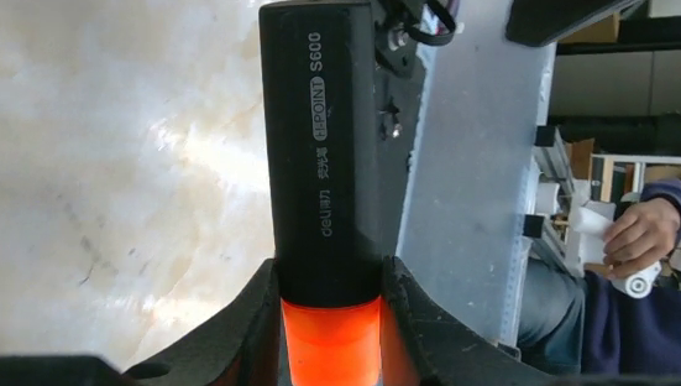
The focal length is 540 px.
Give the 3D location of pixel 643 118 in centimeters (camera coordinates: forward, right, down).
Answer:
(432.2, 244.8, -60.3)

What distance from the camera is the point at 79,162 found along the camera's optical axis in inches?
6.12

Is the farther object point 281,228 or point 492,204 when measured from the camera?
point 492,204

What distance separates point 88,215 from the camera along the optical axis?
0.16 m

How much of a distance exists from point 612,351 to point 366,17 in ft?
3.49

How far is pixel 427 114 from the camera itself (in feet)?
1.25

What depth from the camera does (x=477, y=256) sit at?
52.8cm

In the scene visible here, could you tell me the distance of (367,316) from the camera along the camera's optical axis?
13.8cm

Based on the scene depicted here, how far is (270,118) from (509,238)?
0.57m

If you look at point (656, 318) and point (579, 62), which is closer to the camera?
point (656, 318)

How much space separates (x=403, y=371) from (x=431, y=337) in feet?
0.04

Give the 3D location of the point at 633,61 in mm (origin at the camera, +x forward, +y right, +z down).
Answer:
(4320, 2366, -1062)

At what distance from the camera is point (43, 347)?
14.9cm

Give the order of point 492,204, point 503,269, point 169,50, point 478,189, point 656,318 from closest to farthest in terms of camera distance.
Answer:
point 169,50
point 478,189
point 492,204
point 503,269
point 656,318

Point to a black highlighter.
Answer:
[319, 137]

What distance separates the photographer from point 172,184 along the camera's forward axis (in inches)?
7.37

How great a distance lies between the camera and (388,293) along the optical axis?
11.4cm

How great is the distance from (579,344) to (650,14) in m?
4.28
